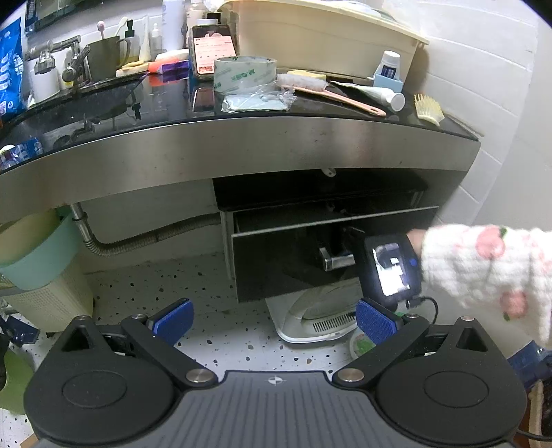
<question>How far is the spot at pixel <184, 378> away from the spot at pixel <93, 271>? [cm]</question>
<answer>I get 119.9 centimetres.</answer>
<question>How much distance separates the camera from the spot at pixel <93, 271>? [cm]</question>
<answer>It's roughly 94.0 centimetres from the lens.</answer>
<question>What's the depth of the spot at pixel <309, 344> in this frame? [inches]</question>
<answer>I'd estimate 32.4 inches.</answer>
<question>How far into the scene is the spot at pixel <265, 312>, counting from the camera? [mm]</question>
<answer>The camera is 908 millimetres from the spot at pixel <265, 312>.</answer>
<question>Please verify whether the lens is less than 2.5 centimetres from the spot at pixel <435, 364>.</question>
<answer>no</answer>
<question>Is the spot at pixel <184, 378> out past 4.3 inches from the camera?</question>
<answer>no</answer>
